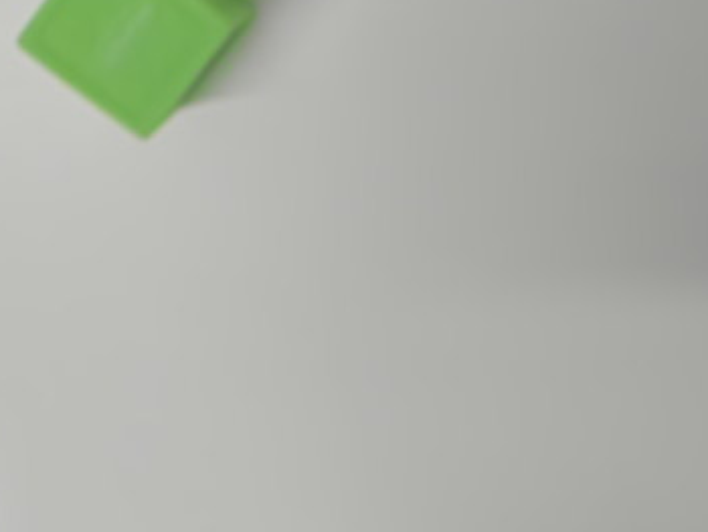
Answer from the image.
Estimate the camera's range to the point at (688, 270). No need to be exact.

approximately 42 centimetres

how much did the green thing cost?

i can't tell its price from a photo.

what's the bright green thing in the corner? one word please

block

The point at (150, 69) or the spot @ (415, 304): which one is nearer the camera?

the point at (150, 69)

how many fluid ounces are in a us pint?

16 fluid ounces

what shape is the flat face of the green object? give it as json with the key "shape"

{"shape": "rectangular"}

